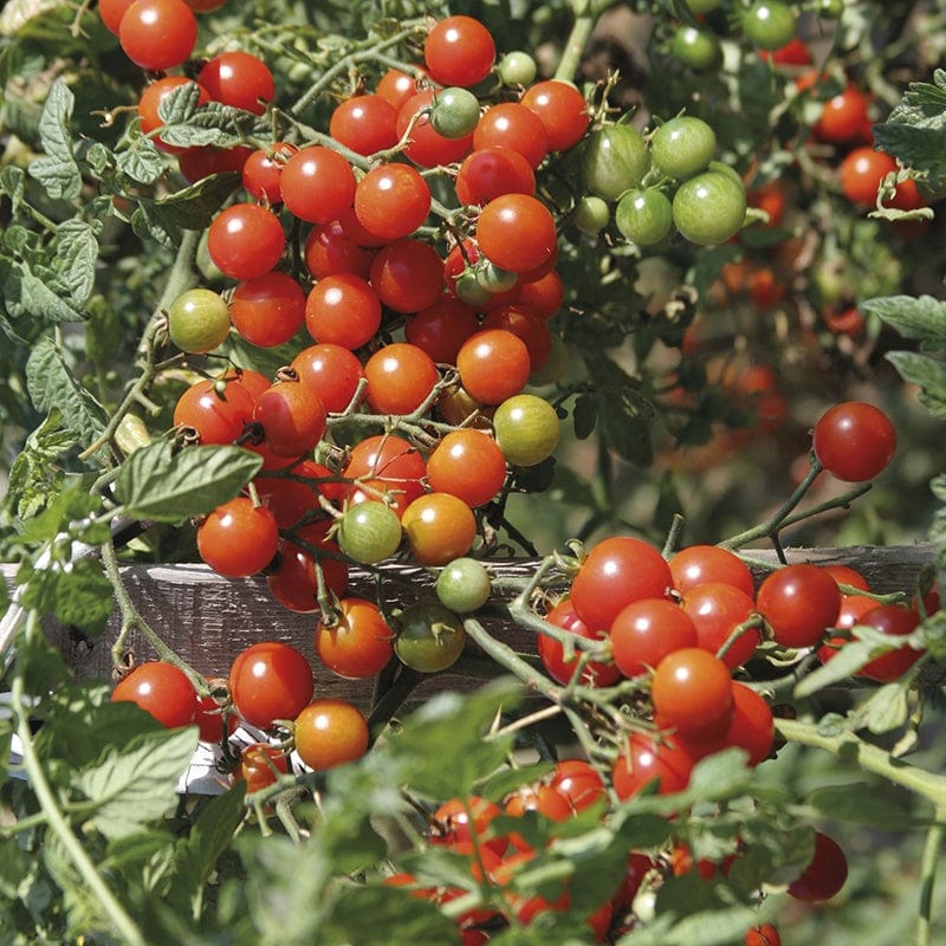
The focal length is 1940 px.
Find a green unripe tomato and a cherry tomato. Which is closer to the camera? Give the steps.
Green unripe tomato: pixel (614, 161), depth ≈ 62.6 cm
Cherry tomato: pixel (617, 580), depth ≈ 52.5 cm
Compare the depths: 52.5 < 62.6
Closer: cherry tomato
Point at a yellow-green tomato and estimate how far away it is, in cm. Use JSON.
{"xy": [526, 429], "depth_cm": 58.0}
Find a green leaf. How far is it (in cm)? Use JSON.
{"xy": [182, 480], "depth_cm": 50.8}
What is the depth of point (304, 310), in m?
0.612
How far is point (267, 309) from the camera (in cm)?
60.3
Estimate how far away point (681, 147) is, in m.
0.621
